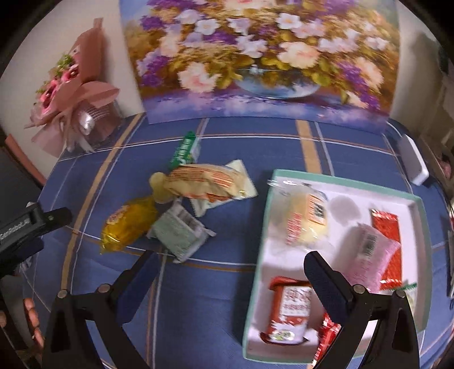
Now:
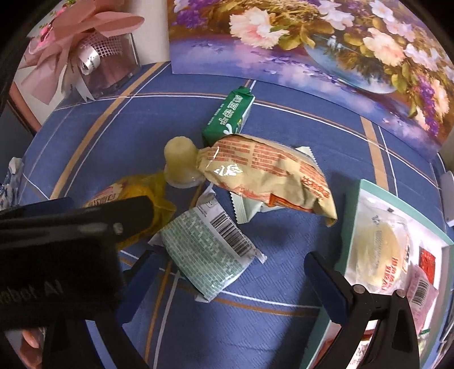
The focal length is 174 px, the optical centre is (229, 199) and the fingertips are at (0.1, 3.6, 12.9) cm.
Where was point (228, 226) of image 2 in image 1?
[186, 216]
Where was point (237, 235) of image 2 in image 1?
[191, 219]
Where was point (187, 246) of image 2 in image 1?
[166, 230]
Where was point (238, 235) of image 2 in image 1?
[192, 219]
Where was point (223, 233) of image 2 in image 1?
[184, 220]
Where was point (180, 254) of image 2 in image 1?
[163, 235]
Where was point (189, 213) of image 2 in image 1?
[165, 213]
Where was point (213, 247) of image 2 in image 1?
[179, 228]
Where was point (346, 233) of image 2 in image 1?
[265, 208]
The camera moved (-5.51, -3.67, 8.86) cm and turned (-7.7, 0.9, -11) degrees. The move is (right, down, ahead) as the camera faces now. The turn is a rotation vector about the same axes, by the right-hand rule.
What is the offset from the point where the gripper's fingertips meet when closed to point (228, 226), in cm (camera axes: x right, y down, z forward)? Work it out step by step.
Same point in image 1: (186, 216)
Lens distortion: small
Corrected for the turn = (186, 216) rotated by (7.7, -0.9, 11) degrees = (183, 184)
Disparity in x = 183 - 228 = -45 px
Pixels from centre = 183 - 229 = -46 px
Depth = (focal length × move right - pixels from centre × move ahead) / disparity = (174 × (-5.51) - (-46) × 8.86) / (-45) = (-958.74 - (-407.56)) / (-45) = -551.18 / (-45) = 12.2 cm
Right of the camera = (x - centre x) × depth / focal length = (228 - 229) × 12.2 / 174 = -0.1 cm
Down from the camera = (y - centre y) × depth / focal length = (226 - 199) × 12.2 / 174 = 1.9 cm
From the fingertips = (right, down, depth) - fingertips = (-0.1, 1.9, 12.2) - (0.1, 3.6, 12.9) = (-0.2, -1.7, -0.7) cm
If I closed now, would that point be between the fingertips? no
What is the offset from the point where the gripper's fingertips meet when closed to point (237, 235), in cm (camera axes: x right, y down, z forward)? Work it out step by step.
Same point in image 1: (191, 219)
Lens distortion: small
Corrected for the turn = (191, 219) rotated by (7.7, -0.9, 11) degrees = (187, 188)
Disparity in x = 187 - 237 = -50 px
Pixels from centre = 187 - 229 = -42 px
Depth = (focal length × move right - pixels from centre × move ahead) / disparity = (174 × (-5.51) - (-42) × 8.86) / (-50) = (-958.74 - (-372.12)) / (-50) = -586.62 / (-50) = 11.7 cm
Right of the camera = (x - centre x) × depth / focal length = (237 - 229) × 11.7 / 174 = 0.5 cm
Down from the camera = (y - centre y) × depth / focal length = (235 - 199) × 11.7 / 174 = 2.4 cm
From the fingertips = (right, down, depth) - fingertips = (0.5, 2.4, 11.7) - (0.1, 3.6, 12.9) = (0.4, -1.2, -1.2) cm
If I closed now, would that point be between the fingertips? maybe
